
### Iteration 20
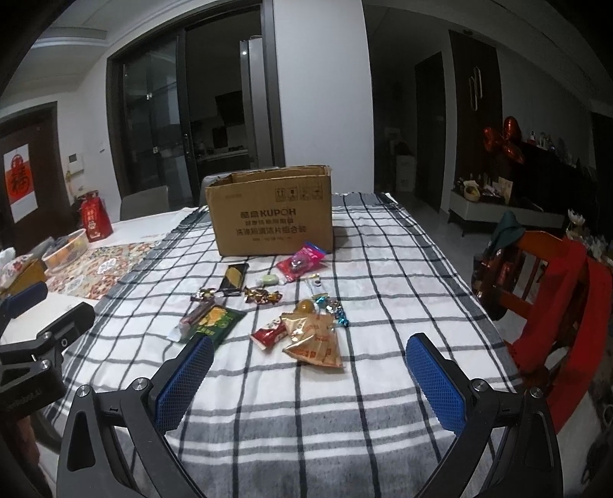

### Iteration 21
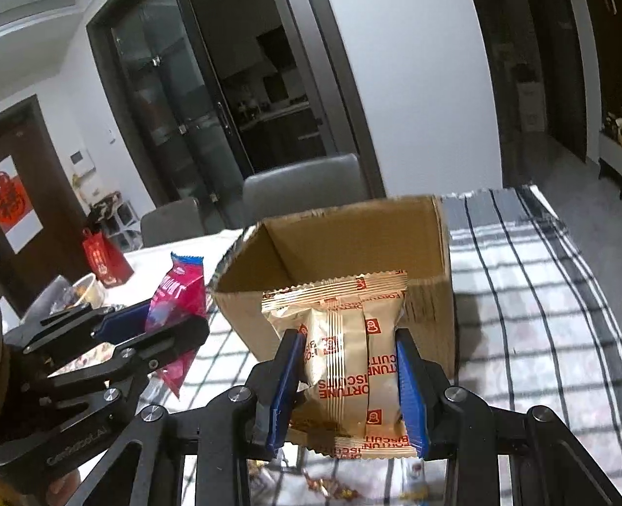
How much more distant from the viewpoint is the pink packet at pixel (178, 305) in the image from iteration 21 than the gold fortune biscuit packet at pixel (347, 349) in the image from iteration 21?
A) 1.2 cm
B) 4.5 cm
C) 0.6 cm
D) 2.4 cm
B
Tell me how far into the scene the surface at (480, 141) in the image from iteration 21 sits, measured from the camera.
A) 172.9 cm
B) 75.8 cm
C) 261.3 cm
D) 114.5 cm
D
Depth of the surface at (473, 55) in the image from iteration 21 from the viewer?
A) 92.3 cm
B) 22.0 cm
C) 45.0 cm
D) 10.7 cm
A
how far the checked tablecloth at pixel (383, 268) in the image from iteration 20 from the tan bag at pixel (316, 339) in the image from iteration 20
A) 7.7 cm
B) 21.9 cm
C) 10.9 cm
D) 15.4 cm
B
